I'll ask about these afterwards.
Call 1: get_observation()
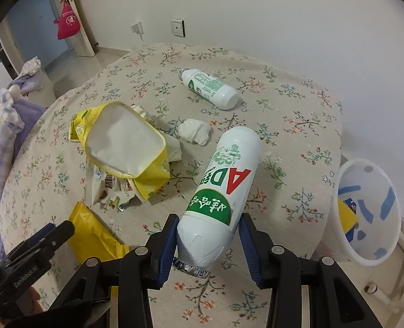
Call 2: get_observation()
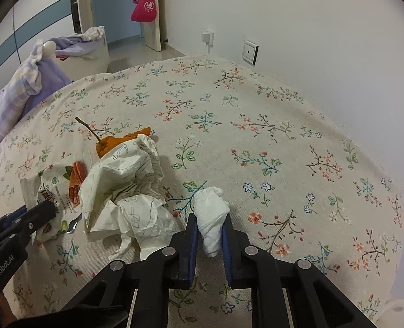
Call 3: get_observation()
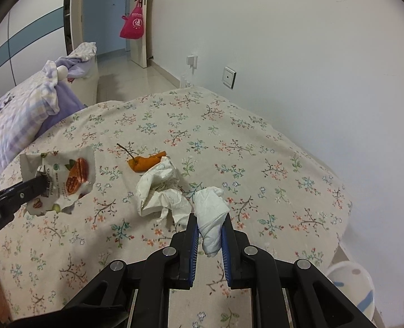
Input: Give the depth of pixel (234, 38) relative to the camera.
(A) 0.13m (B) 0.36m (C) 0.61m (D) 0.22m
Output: C
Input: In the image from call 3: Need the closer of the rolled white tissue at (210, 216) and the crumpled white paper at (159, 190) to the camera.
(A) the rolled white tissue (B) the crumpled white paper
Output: A
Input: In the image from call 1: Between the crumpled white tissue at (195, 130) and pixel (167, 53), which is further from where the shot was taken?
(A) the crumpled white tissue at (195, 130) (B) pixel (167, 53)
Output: B
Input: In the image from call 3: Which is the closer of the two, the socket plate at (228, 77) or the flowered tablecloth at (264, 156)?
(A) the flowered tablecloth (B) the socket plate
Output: A
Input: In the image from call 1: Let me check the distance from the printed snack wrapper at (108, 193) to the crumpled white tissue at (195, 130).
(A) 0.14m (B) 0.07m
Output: A
